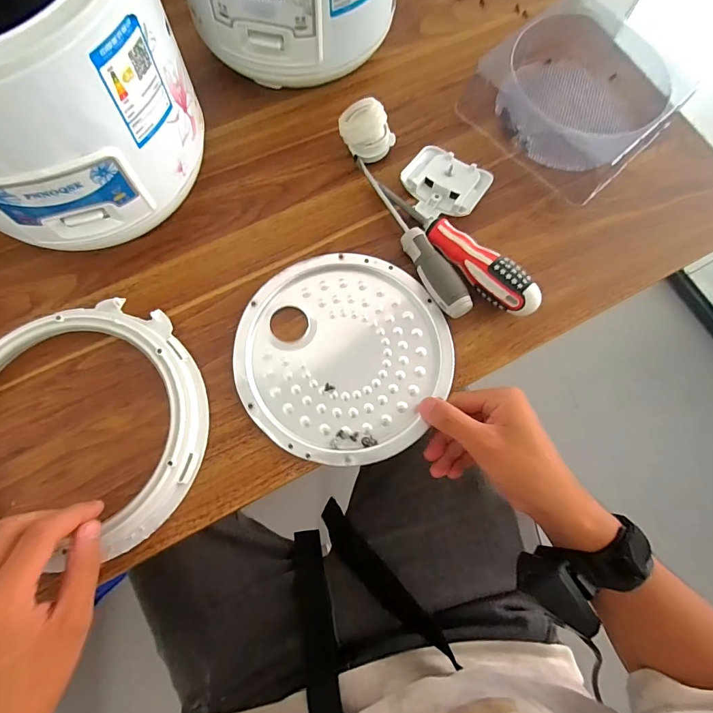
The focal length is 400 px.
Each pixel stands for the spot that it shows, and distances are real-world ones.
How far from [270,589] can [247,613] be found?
0.108 feet

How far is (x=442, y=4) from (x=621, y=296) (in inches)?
15.70

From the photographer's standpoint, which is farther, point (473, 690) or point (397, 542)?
point (397, 542)

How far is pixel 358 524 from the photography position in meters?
0.475

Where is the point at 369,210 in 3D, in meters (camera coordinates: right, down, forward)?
(0.012, -0.140, 0.386)

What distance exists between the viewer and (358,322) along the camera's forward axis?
0.357 metres

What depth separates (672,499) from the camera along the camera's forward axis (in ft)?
4.047

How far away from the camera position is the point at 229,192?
385 mm

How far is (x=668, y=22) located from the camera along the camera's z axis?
1.198 meters

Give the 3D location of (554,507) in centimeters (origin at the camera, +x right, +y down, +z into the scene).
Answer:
(14.0, 10.7, 28.9)

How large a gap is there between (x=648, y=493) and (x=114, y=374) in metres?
1.546

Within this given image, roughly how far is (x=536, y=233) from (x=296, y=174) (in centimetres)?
23.9

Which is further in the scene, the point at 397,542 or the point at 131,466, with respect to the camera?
the point at 397,542

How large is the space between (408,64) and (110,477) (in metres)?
0.502

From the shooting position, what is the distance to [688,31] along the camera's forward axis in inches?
45.92

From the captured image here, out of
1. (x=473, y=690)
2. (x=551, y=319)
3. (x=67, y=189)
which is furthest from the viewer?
(x=551, y=319)

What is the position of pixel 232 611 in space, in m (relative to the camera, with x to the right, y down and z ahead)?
(-0.136, 0.279, 0.439)

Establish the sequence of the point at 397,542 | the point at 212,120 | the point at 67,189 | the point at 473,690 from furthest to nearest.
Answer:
the point at 397,542 > the point at 212,120 > the point at 473,690 > the point at 67,189

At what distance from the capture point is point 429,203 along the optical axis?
390 mm

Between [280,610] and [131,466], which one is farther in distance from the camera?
[280,610]

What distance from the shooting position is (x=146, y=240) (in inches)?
14.42

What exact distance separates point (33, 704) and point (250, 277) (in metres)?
0.309

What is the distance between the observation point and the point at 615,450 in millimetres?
1387
